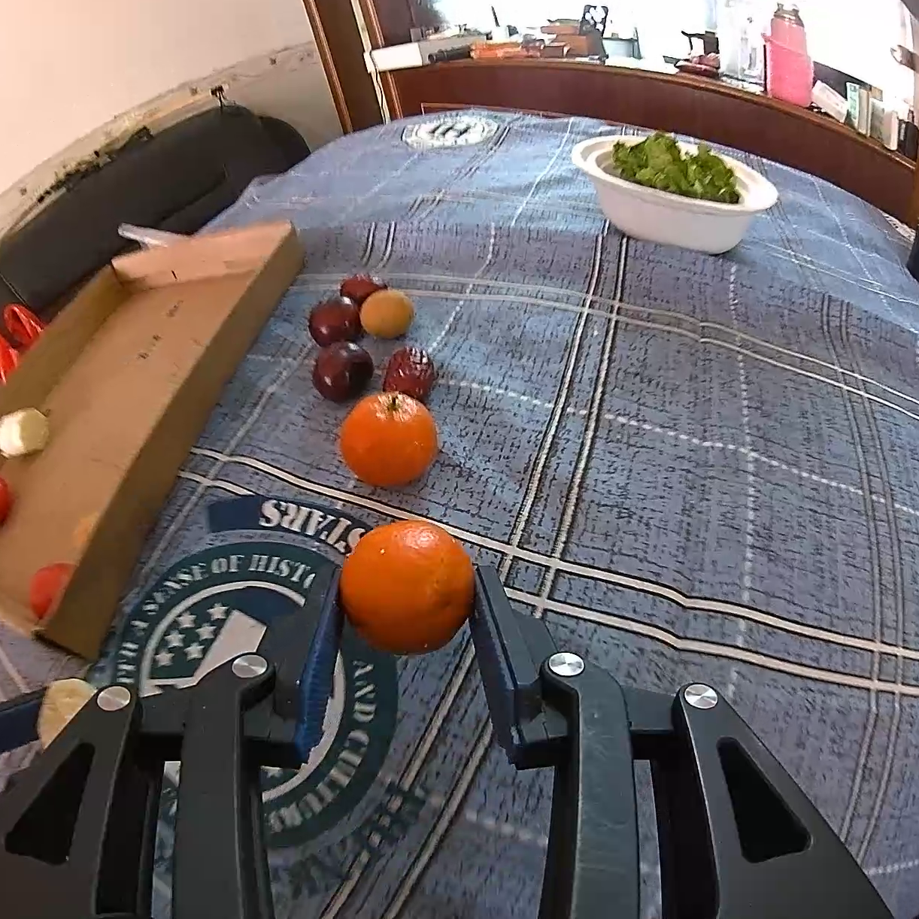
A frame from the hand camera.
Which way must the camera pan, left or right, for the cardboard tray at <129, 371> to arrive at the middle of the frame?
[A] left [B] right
[A] left
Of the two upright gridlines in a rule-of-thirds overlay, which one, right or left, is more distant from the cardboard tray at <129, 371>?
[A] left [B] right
[B] right
